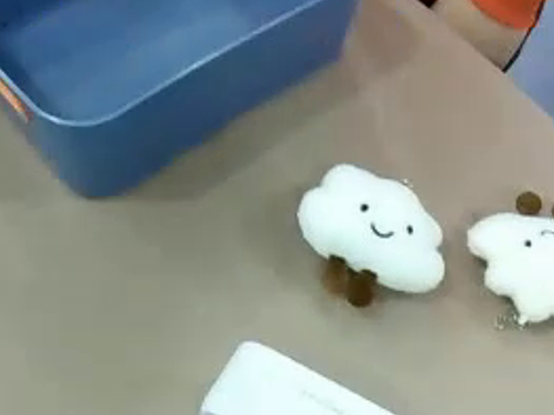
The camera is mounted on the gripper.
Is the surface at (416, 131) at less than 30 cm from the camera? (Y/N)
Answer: N
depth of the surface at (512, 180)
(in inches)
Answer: 22.5 in, roughly.
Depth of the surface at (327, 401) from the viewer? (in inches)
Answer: About 15.5 in from the camera.
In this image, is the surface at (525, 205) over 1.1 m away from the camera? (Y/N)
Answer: N
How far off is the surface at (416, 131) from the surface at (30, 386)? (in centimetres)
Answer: It comes to 33.8 cm.
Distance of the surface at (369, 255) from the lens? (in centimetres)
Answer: That's 47.9 cm.
